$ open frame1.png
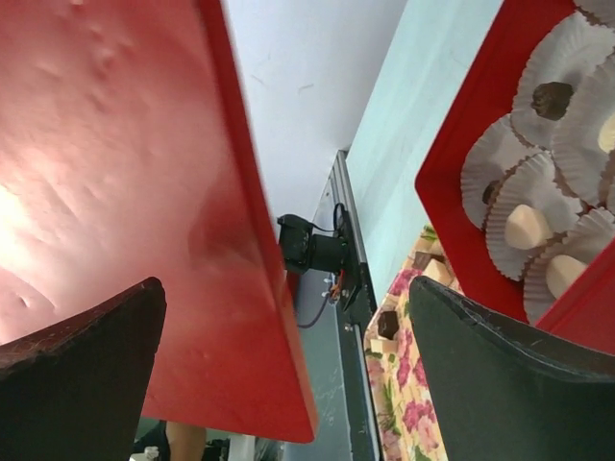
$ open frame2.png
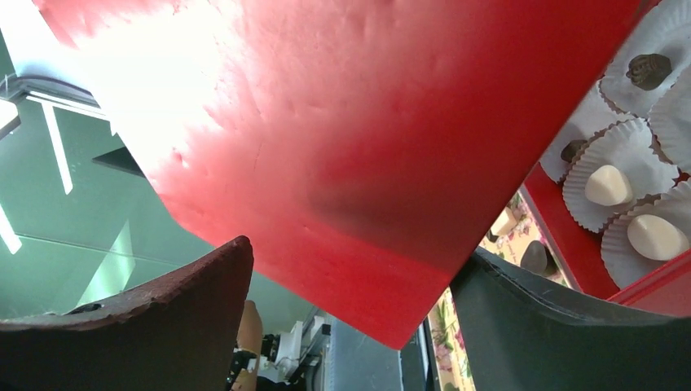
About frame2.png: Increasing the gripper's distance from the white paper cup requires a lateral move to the left.
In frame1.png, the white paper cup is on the right.
